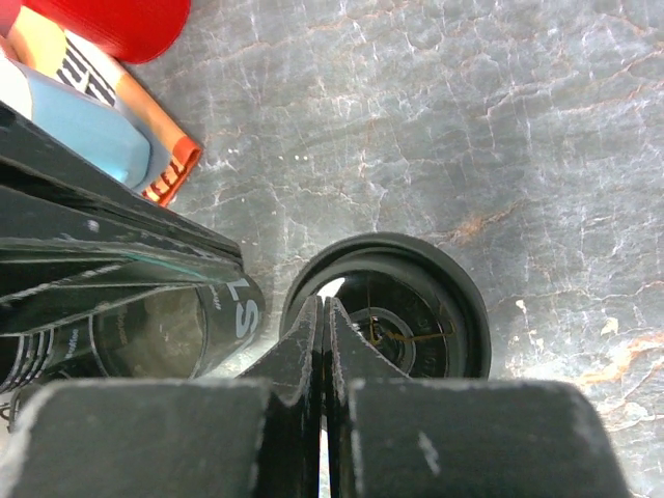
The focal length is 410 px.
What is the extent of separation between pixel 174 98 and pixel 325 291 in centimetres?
27.3

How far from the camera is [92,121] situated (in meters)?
0.292

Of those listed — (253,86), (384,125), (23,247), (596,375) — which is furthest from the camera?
(253,86)

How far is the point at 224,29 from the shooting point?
1.102ft

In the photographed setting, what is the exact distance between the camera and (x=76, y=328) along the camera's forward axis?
0.915 ft

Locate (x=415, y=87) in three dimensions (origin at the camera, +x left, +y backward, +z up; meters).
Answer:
(-0.058, -0.277, 0.111)

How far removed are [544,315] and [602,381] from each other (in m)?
0.047

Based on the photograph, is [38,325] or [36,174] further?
[38,325]

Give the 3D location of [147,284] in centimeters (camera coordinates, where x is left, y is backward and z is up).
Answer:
(6.3, -14.1, -1.2)

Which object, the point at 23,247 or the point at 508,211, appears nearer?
the point at 23,247

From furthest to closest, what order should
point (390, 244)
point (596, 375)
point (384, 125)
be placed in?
point (384, 125) > point (596, 375) > point (390, 244)

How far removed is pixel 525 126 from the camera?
251 mm

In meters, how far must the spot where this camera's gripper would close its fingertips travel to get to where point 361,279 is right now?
0.021

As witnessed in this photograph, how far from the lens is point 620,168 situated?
0.232 meters

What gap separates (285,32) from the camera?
0.315 m

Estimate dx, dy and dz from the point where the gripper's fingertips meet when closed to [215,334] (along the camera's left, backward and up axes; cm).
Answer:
(6.3, -7.9, -2.7)

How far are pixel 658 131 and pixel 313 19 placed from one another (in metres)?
0.239

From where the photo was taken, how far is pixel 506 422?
0.032 meters

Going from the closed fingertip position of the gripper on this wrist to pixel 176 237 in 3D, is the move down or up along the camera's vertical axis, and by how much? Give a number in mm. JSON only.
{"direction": "up", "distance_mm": 25}

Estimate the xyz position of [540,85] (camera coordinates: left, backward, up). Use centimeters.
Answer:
(-13.0, -24.9, 10.2)

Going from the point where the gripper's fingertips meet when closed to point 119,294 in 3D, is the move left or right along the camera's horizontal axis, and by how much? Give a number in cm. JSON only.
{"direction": "left", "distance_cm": 7.1}

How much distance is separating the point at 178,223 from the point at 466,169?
196 mm

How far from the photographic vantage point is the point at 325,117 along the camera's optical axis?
0.300 metres

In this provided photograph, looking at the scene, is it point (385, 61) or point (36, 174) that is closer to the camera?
point (36, 174)

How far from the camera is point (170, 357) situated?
280mm

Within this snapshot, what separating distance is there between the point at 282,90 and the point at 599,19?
21.1cm

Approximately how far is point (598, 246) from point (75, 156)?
10.21 inches
